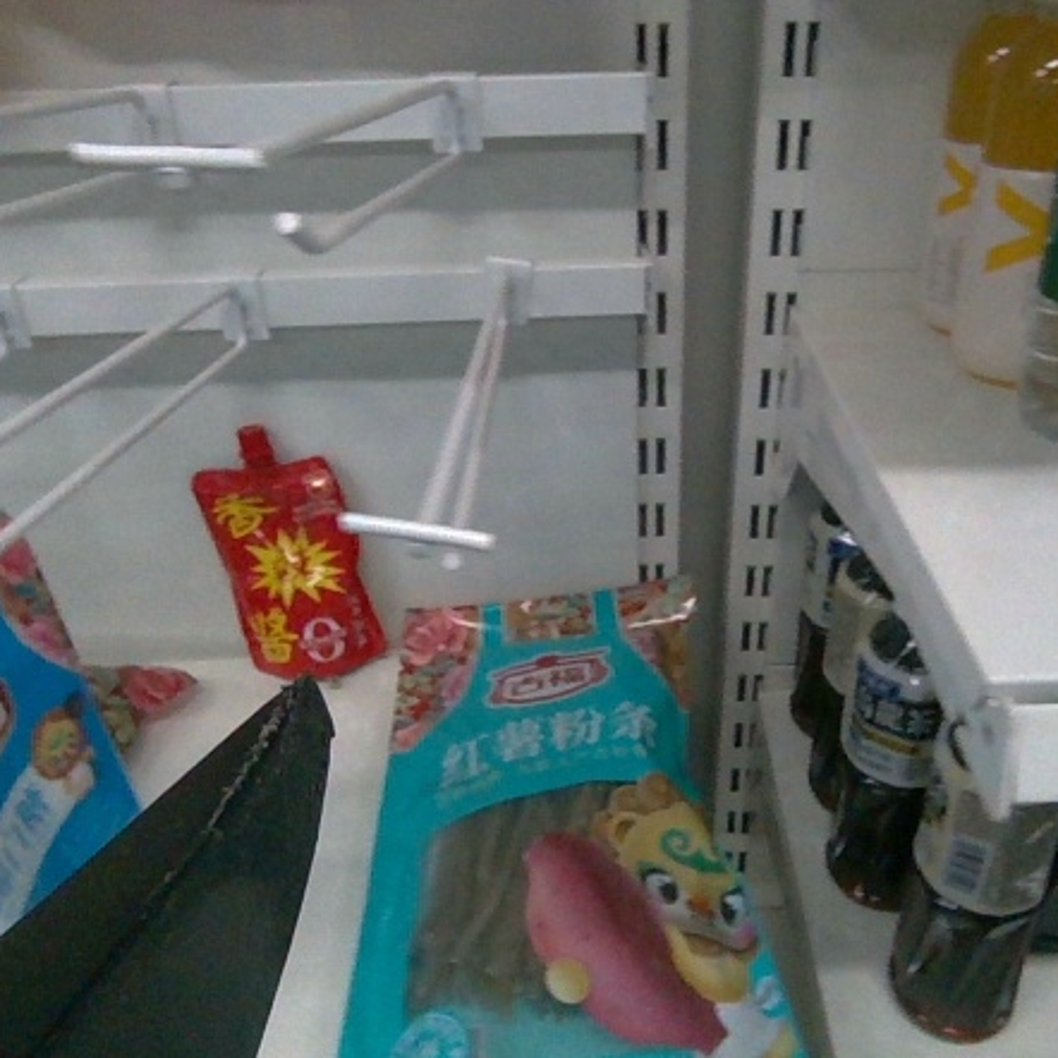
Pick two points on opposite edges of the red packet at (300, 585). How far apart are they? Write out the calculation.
Real size ≈ 17.8 cm
Opposite edges: (244, 427), (333, 677)
Size in pixels = √((333 − 244)² + (677 − 427)²) = 265 px
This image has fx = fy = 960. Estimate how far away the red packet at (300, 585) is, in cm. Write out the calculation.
Distance from the camera = focal length × real size ÷ size in pixels = 960 × 17.8 ÷ 265 = 64.5 cm
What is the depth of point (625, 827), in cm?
47.5
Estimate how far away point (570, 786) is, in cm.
50.0
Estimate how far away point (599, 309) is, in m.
0.540
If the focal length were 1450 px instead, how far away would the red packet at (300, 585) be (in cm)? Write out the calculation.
Distance from the camera = focal length × real size ÷ size in pixels = 1450 × 17.8 ÷ 265 = 97.4 cm
